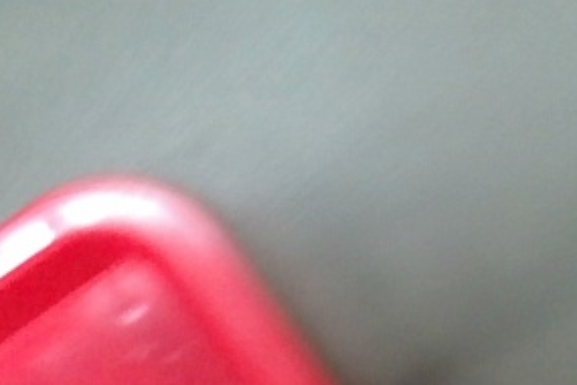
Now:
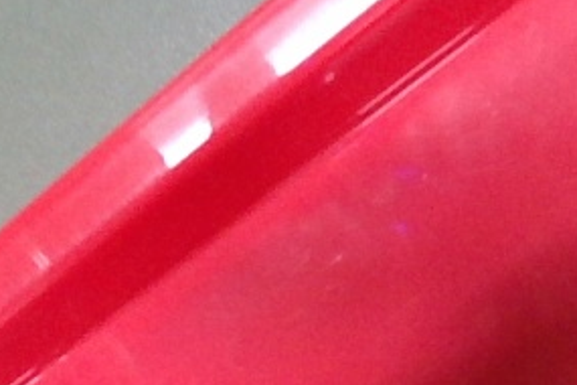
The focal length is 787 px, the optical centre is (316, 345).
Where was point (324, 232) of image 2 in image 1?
out of view
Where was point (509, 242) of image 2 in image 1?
out of view
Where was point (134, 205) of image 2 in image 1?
out of view
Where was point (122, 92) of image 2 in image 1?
out of view
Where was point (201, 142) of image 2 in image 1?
out of view
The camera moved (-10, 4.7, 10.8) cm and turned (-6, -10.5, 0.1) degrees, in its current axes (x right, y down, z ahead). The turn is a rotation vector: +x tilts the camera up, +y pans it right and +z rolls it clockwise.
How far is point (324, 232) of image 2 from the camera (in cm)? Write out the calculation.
In image 1: out of view, so can't triangulate
Depth: about 16.7 cm
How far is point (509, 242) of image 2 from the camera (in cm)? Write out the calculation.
In image 1: out of view, so can't triangulate
Depth: about 16.3 cm
